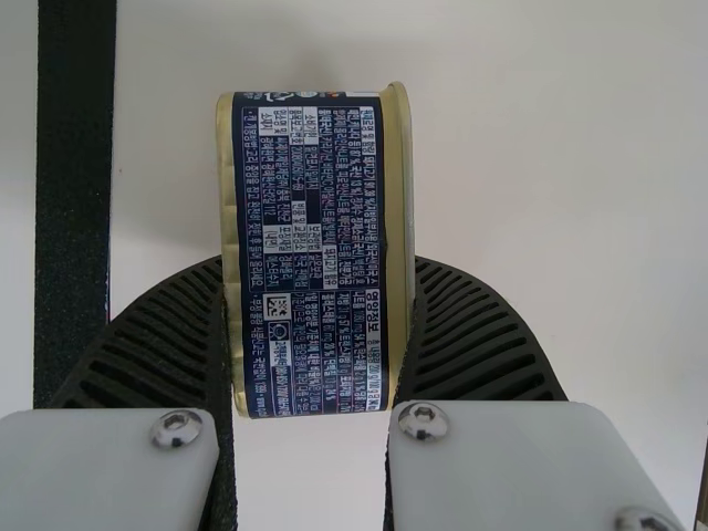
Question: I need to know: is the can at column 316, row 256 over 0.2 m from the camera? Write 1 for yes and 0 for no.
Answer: 0

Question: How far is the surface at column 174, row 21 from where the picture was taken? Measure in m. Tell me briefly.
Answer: Maybe 0.157 m.

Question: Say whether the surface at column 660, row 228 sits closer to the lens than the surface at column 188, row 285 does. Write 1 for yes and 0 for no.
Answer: 0

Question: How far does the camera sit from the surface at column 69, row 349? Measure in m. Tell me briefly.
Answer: 0.163 m, roughly.

